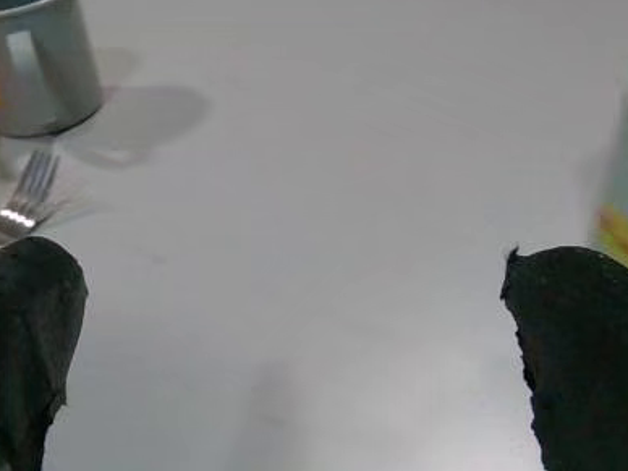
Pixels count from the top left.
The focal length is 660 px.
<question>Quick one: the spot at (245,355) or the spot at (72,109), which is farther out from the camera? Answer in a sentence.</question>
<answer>Of the spot at (72,109) and the spot at (245,355), the more distant from the viewpoint is the spot at (72,109).</answer>
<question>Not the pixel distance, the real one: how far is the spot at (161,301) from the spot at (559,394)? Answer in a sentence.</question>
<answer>From the spot at (161,301) to the spot at (559,394) it is 20.1 cm.</answer>
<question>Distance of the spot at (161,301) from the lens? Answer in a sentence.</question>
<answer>Seen from the camera, the spot at (161,301) lies at a depth of 26.6 cm.</answer>
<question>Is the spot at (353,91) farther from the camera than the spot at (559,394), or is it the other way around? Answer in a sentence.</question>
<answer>Of the spot at (353,91) and the spot at (559,394), the camera is farther from the spot at (353,91).</answer>
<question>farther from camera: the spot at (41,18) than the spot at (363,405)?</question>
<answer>Yes.</answer>
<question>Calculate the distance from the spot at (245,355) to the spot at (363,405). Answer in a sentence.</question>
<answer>The 3D distance between the spot at (245,355) and the spot at (363,405) comes to 4.8 cm.</answer>
